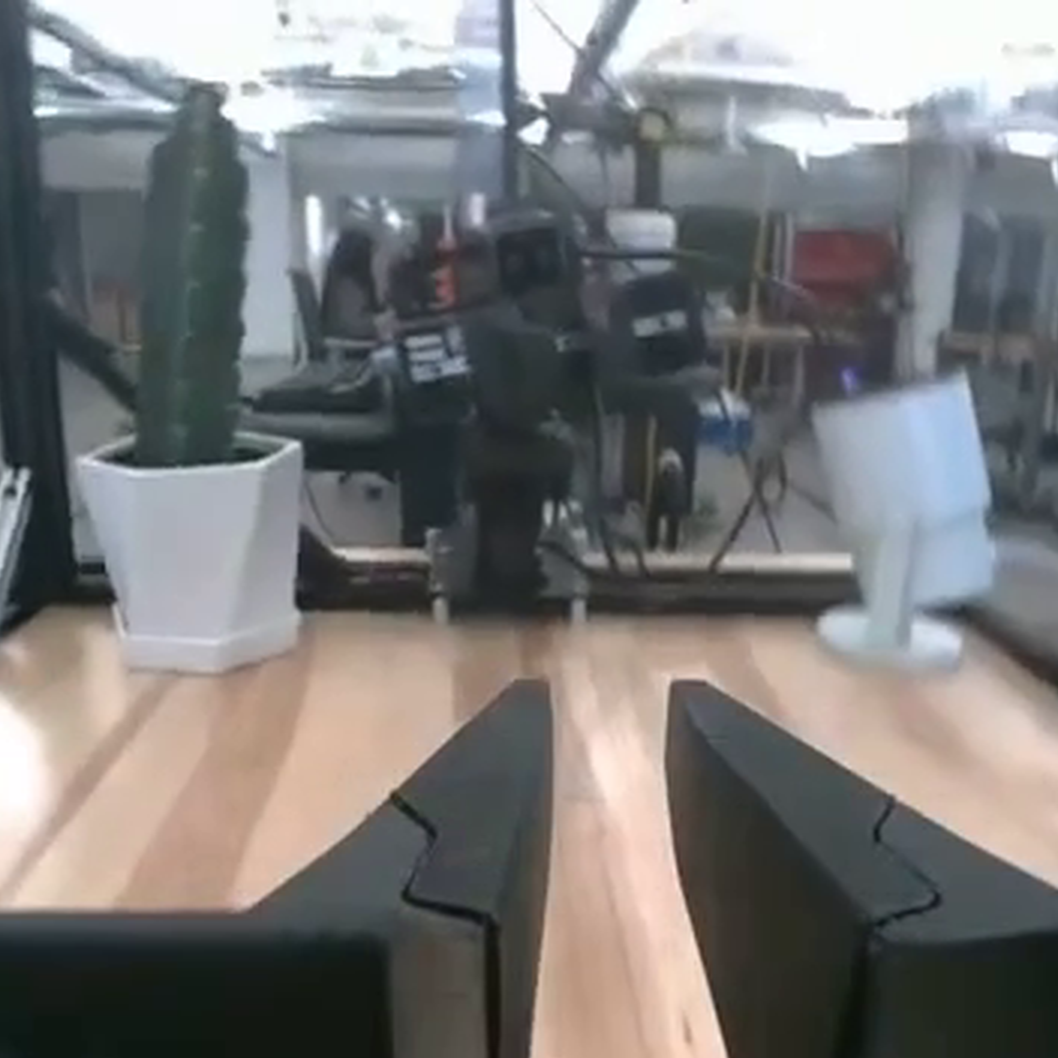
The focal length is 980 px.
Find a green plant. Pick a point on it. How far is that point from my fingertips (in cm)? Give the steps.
Where the fingertips would meet: at (611, 712), depth ≈ 10.9 cm
Green plant: at (196, 175), depth ≈ 58.8 cm
Forward = object depth - fingertip depth = 58.8 - 10.9 = 47.9 cm
Right of the fingertips ≈ -20.4 cm
Down from the fingertips ≈ -24.2 cm
Total distance = √(forward² + right² + down²) = √(47.9² + (-20.4)² + (-24.2)²) = 57.4 cm
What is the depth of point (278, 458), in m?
0.638
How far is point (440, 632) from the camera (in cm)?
73.0
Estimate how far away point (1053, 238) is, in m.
4.522
